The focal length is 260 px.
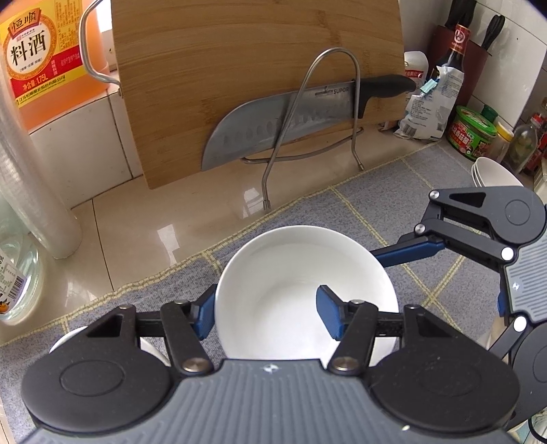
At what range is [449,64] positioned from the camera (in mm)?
302

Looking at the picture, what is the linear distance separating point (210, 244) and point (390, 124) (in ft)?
1.15

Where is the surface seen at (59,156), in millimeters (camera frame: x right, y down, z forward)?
(-209, -71, 180)

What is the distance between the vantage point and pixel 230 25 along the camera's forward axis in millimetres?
147

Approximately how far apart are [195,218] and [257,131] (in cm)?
9.9

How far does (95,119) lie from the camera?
18.3 centimetres

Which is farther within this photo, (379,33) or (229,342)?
(379,33)

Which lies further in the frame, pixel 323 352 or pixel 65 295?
pixel 65 295

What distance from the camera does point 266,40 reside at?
16.7cm

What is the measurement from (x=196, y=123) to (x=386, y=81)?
0.702ft

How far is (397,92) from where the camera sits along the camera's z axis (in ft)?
0.83

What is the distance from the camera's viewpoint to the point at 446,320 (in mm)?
186

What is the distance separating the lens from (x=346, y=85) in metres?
0.21

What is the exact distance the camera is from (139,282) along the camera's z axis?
186 mm

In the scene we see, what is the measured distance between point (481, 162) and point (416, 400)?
432 millimetres

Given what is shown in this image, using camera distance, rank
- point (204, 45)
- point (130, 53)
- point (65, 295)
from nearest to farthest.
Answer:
point (130, 53) → point (204, 45) → point (65, 295)

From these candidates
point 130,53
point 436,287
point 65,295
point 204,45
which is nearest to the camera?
point 130,53

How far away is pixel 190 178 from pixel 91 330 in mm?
219

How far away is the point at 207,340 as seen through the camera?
0.16 metres

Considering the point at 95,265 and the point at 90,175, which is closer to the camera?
the point at 95,265

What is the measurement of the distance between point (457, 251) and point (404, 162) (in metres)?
0.24

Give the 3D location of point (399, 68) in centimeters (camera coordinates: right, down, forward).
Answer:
(17.7, -22.0, 26.6)

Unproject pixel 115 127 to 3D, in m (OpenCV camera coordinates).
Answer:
(-0.154, -0.100, 0.204)
